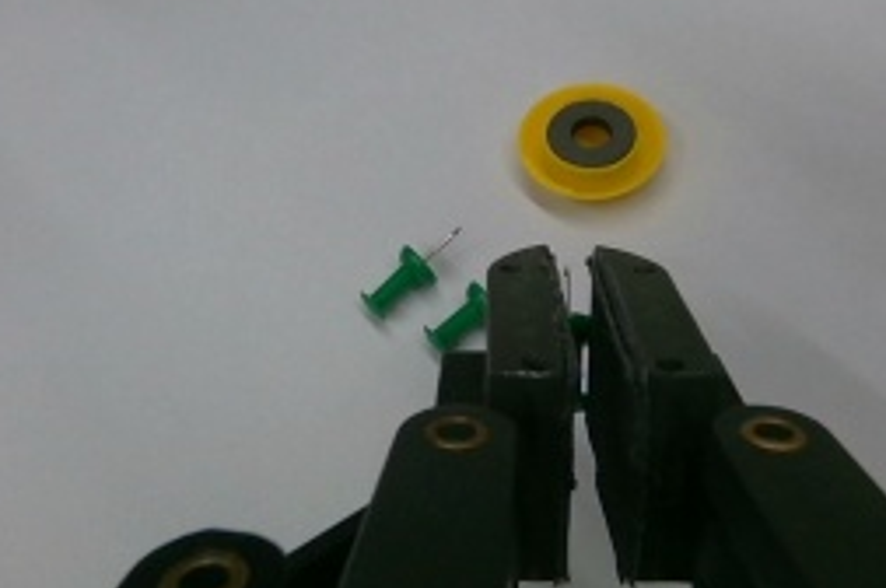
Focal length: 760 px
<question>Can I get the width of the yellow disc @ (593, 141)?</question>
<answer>about 28 mm</answer>
